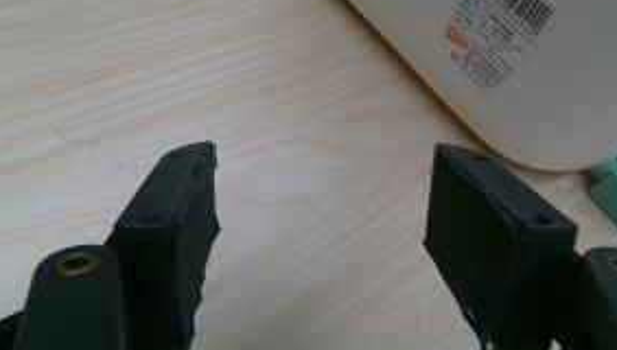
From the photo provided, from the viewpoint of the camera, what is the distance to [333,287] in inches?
5.67

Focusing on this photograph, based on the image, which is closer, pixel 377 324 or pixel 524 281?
pixel 524 281

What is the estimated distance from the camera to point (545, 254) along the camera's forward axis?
0.241ft

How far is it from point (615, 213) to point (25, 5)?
0.239 metres

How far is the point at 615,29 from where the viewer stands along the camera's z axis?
0.121 meters

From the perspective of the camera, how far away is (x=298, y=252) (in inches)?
5.84

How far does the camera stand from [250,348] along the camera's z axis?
131mm

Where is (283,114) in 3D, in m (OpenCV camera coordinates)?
(-0.010, -0.022, 0.176)

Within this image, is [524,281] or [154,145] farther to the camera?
[154,145]

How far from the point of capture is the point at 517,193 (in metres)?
0.083

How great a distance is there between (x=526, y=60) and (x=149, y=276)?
12.2cm

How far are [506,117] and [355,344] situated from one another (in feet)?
0.284

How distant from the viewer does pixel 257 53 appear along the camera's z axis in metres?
0.191

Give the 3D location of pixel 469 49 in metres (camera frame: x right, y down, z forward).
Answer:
(0.052, -0.041, 0.155)

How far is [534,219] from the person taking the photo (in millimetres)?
76

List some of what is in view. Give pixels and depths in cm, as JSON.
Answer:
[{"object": "bin", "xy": [530, 25], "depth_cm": 13.4}]

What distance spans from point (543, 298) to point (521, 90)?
0.090 m

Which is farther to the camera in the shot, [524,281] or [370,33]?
[370,33]
